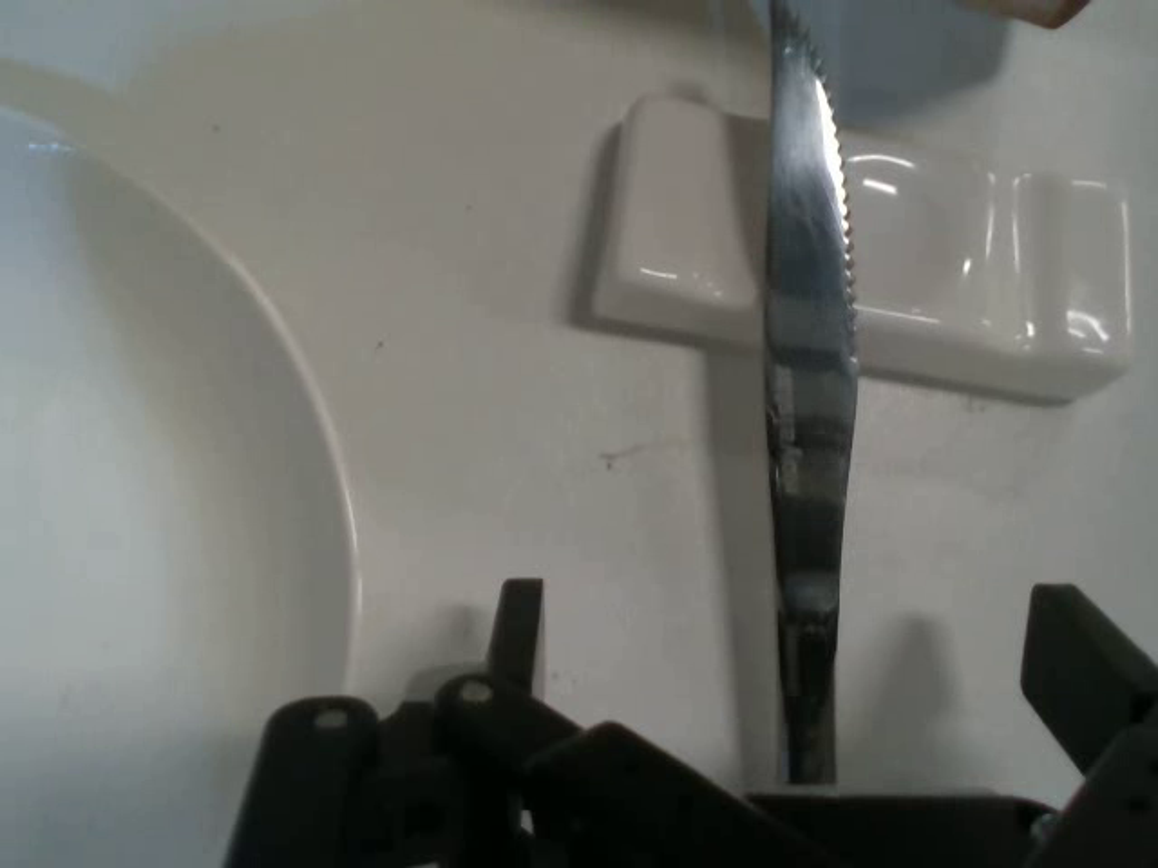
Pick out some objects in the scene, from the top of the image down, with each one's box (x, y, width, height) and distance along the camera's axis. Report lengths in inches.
- silver metal knife: [764, 0, 94, 783], 8.0 in
- white plate: [0, 110, 356, 758], 8.0 in

